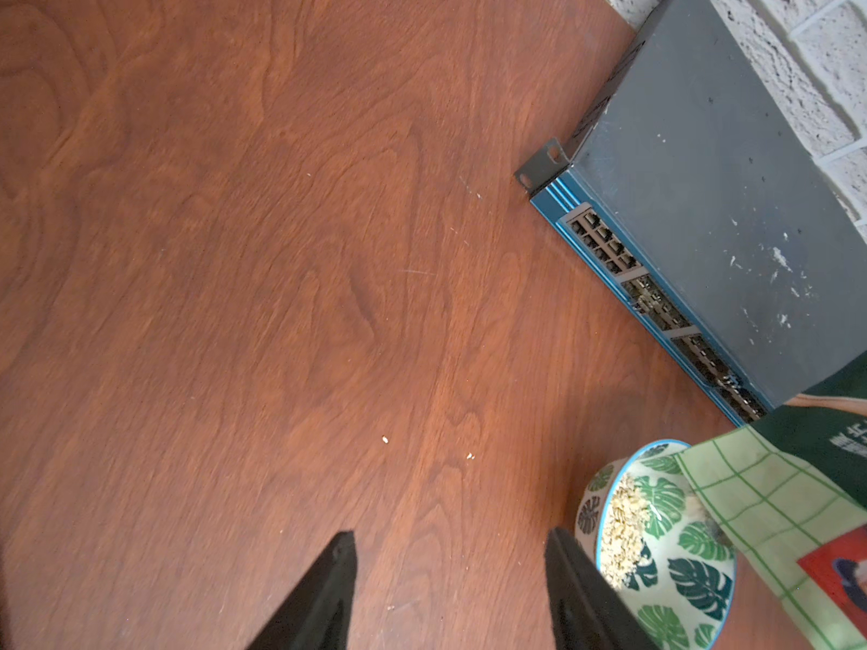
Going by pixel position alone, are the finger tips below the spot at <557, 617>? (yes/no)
no
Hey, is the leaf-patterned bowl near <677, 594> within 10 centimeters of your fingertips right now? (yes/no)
no
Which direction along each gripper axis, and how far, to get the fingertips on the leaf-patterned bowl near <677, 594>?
14.7 centimeters to the right, then 16.4 centimeters down, then 8.0 centimeters forward
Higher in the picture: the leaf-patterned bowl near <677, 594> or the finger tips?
the finger tips
